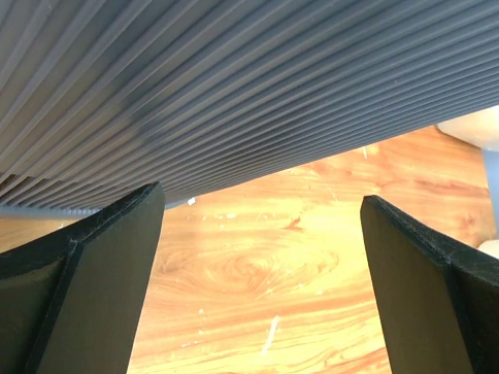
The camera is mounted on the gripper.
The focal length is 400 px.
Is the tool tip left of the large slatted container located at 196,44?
nope

